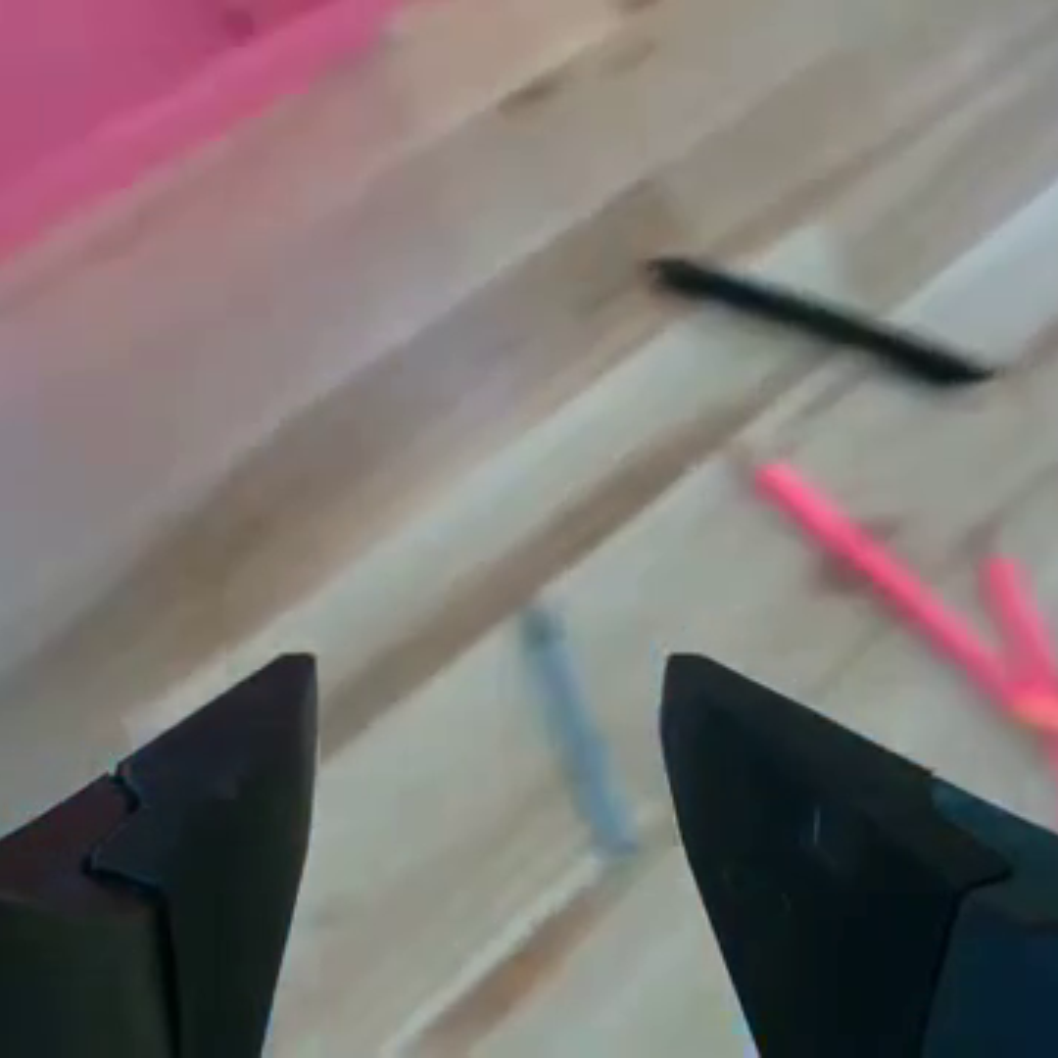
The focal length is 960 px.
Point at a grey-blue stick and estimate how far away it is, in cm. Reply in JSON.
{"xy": [542, 630], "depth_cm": 30.1}
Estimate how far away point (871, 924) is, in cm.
6.8
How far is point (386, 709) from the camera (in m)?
0.286
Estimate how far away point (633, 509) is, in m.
0.310
